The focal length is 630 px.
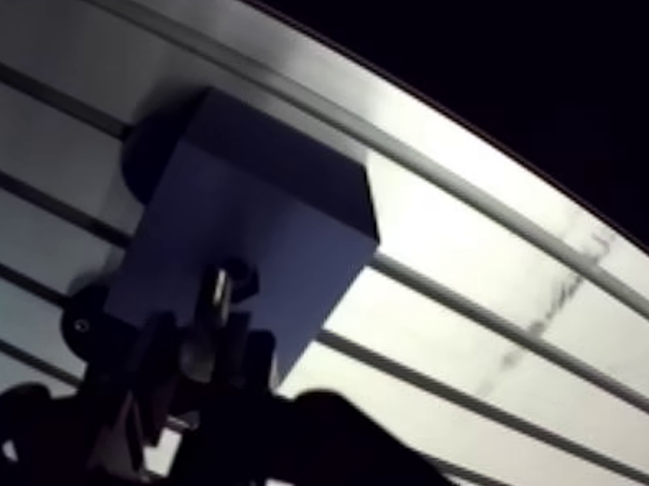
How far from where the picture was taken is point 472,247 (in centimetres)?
28.9

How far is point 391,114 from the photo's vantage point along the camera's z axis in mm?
260

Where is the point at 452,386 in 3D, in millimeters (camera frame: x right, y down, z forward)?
(69, 77, 328)

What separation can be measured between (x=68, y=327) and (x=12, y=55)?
13.8 centimetres

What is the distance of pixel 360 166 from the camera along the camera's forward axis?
265 millimetres

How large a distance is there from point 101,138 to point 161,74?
0.04m

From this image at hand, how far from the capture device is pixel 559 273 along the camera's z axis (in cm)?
29.6

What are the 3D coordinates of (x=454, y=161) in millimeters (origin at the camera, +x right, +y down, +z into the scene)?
(56, -36, 269)

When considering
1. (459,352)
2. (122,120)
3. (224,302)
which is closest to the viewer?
(224,302)

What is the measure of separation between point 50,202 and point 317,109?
135 millimetres

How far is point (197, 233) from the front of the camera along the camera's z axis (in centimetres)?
20.7

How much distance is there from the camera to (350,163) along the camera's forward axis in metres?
0.26

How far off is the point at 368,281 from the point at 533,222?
0.08 m

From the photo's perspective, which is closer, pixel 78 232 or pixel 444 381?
pixel 78 232

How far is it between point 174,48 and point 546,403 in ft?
0.89

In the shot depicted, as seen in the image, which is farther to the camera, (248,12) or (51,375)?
(51,375)

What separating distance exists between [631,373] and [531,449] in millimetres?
78

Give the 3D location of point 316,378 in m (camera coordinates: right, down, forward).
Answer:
(-0.004, 0.071, 0.326)

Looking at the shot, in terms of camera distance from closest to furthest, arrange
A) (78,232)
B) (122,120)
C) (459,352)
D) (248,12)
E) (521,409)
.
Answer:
(248,12) → (122,120) → (78,232) → (459,352) → (521,409)

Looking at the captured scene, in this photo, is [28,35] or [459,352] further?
[459,352]

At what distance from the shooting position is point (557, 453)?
0.36m

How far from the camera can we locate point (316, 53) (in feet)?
0.81

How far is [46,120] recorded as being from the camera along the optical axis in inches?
10.17
